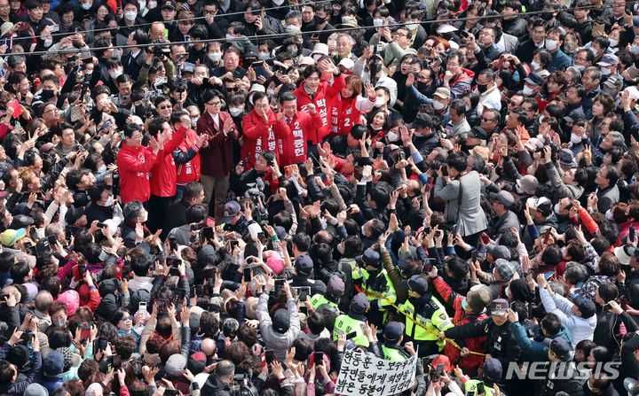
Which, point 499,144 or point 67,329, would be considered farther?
point 499,144

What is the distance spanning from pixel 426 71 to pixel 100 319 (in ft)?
19.8

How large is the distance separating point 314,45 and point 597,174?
16.2 ft

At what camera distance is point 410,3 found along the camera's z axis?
18.5 m

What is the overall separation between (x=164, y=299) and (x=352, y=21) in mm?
7588

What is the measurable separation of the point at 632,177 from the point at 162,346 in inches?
241

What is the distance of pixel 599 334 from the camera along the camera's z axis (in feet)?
38.8

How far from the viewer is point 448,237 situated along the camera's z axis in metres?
13.1

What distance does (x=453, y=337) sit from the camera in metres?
11.8

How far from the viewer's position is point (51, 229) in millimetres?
12961

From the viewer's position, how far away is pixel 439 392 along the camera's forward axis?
35.0ft

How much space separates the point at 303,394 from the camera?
424 inches

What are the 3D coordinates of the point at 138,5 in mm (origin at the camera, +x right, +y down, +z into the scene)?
(-2489, -2641, 18547)

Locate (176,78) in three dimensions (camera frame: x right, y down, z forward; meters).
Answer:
(-1.74, -1.45, 16.38)

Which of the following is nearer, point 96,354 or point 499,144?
point 96,354

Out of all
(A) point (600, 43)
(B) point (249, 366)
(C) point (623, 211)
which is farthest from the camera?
(A) point (600, 43)

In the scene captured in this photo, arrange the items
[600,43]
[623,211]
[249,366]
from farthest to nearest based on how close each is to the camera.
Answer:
[600,43] → [623,211] → [249,366]

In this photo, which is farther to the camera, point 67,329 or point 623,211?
point 623,211

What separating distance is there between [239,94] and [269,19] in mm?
3508

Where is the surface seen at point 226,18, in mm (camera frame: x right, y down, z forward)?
(-1274, -2475, 18578)

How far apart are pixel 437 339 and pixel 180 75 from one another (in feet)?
19.5

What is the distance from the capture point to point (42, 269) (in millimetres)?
12266

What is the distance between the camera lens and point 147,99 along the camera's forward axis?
52.2 feet
